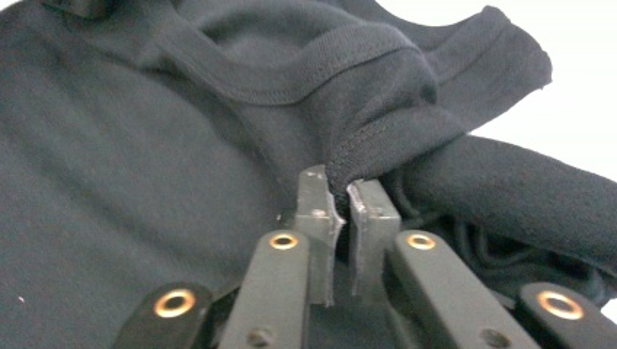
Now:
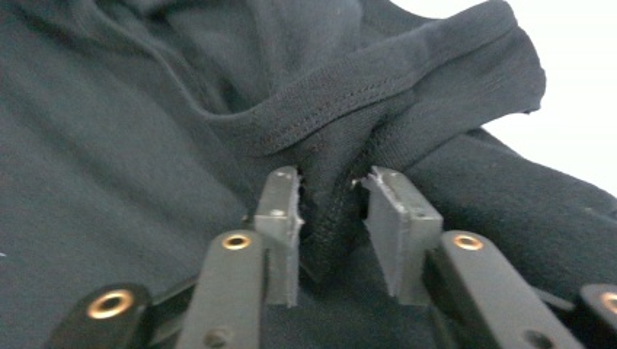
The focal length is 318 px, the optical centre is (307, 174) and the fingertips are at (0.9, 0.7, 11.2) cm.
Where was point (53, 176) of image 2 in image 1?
[70, 222]
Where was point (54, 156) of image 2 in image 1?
[71, 203]
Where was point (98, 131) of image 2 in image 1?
[111, 176]
